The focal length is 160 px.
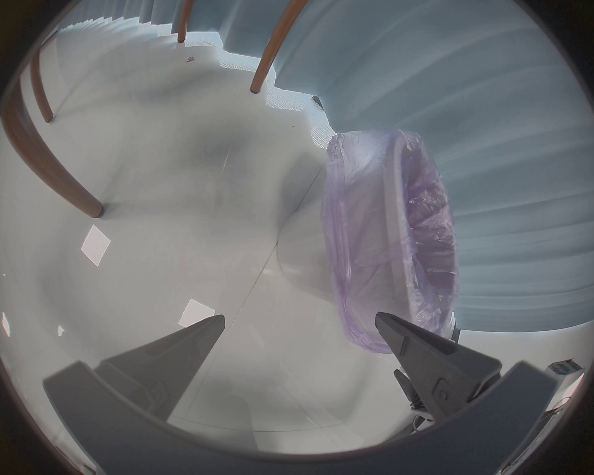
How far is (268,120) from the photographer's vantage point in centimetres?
32.8

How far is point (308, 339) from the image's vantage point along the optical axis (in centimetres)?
34.1

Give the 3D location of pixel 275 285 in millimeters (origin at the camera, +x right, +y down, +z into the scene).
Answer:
(-42, 95, 309)

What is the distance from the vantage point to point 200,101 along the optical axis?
0.817 feet

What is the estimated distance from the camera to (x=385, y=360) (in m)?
0.466

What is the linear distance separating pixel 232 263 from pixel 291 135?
325mm

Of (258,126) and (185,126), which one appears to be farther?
(258,126)

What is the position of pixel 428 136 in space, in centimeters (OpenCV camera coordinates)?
(34.9, -26.8, 30.5)

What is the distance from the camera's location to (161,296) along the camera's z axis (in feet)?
0.656

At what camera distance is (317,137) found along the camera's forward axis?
0.402 metres

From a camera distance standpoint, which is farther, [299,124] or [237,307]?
[299,124]

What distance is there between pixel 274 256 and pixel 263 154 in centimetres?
21.6

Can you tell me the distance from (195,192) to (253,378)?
0.385 metres

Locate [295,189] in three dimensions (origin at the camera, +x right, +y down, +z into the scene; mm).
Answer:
(-4, -106, 344)

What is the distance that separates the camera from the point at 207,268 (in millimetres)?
242

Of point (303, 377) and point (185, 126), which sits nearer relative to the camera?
point (185, 126)

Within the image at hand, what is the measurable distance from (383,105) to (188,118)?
42.2 centimetres

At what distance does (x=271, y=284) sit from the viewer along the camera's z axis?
30.3 cm

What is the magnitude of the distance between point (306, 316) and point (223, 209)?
28.6 centimetres

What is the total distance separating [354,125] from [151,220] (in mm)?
483

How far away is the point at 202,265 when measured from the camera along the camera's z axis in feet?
0.782
